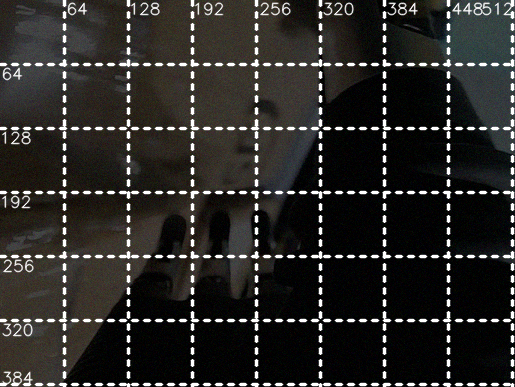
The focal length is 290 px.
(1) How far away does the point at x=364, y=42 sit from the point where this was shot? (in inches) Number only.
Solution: 3.1
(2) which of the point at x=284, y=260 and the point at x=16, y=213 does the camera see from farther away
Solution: point at x=16, y=213
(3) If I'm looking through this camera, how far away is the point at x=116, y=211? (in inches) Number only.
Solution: 5.3
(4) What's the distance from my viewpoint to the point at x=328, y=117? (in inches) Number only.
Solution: 3.1
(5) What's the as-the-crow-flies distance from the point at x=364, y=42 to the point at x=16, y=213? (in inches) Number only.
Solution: 5.1
